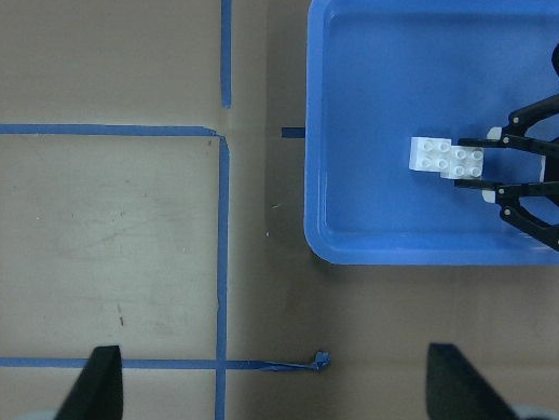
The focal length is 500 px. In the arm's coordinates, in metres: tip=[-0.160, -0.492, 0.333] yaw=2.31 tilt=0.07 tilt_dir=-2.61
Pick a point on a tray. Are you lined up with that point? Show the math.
Tray: pixel (435, 57)
Spot straight below the gripper: (248, 212)
Gap right in the image ≈ 0.185 m
Gap up in the image ≈ 0.148 m
Image right, in the arm's axes = (cos(yaw), sin(yaw)) = (cos(2.31), sin(2.31)) = (-0.674, 0.739)
Image up, in the arm's axes = (-sin(yaw), cos(yaw)) = (-0.739, -0.674)
Move = gap right * image right + gap up * image up = 0.185 * (-0.674, 0.739) + 0.148 * (-0.739, -0.674) = (-0.234, 0.037) m
Target = tip + move = (-0.160, -0.492) + (-0.234, 0.037) = (-0.394, -0.455) m
Distance to move = sqrt((-0.234)^2 + 0.037^2) = 0.237 m
Lined up (within 0.02 m)? 0.237 >= 0.02, so no
